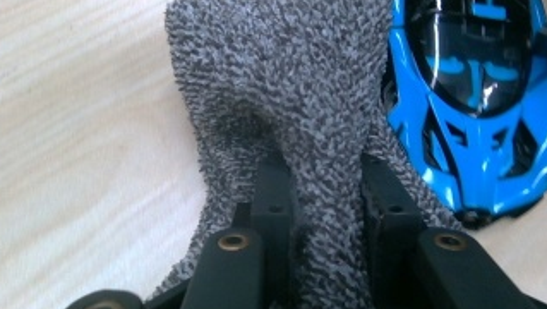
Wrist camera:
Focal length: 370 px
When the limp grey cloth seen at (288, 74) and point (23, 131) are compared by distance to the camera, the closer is the limp grey cloth seen at (288, 74).
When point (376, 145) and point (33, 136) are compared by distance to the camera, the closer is point (376, 145).
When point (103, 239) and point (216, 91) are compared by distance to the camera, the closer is point (216, 91).
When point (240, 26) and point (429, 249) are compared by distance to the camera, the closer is point (429, 249).
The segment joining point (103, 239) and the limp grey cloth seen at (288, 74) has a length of 82mm.
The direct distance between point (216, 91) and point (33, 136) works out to 82mm.
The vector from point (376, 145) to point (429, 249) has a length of 41mm.
